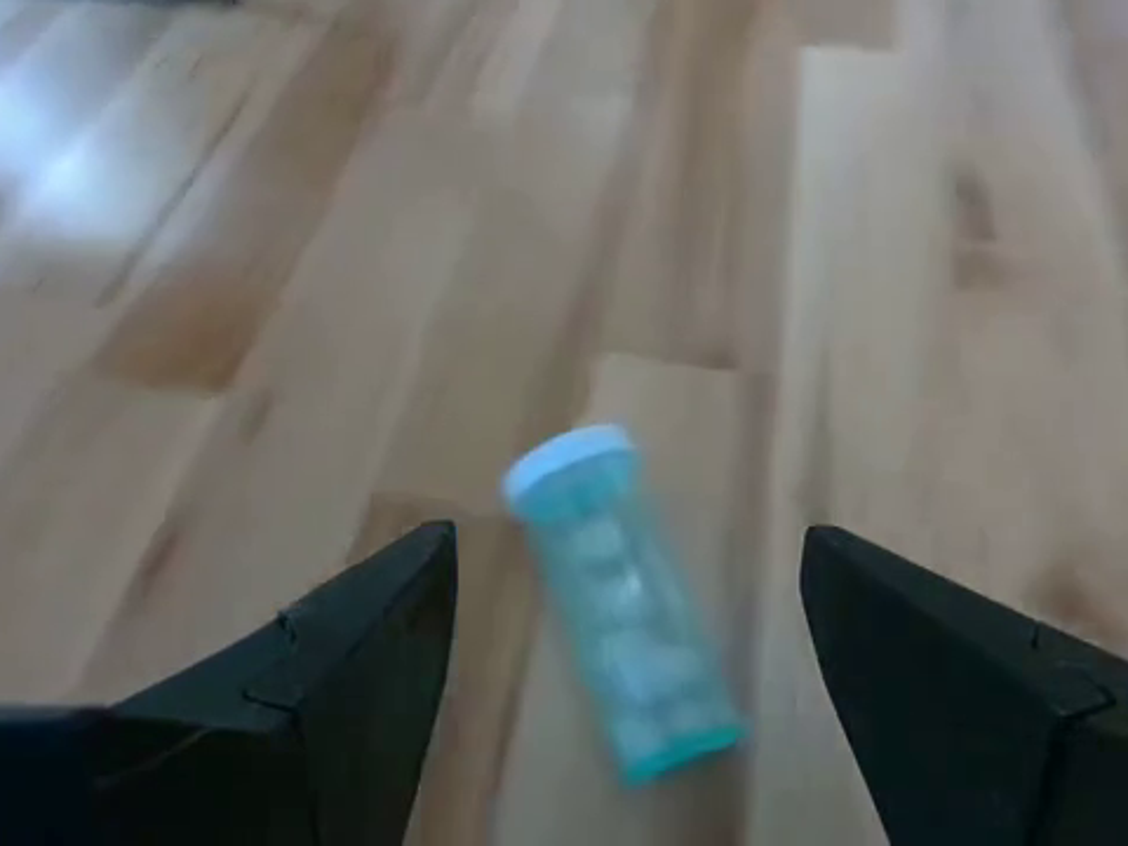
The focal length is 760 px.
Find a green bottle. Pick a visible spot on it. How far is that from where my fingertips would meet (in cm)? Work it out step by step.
Where the fingertips would meet: pixel (647, 562), depth ≈ 11.0 cm
Green bottle: pixel (621, 605), depth ≈ 14.5 cm
Ahead = object depth - fingertip depth = 14.5 - 11.0 = 3.5 cm
Right of the fingertips ≈ -0.2 cm
Down from the fingertips ≈ 1.4 cm
Straight-line distance = √(ahead² + right² + down²) = √(3.5² + (-0.2)² + 1.4²) = 3.8 cm
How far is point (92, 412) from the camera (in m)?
0.183
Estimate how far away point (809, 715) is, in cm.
14.4
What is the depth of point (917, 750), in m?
0.079
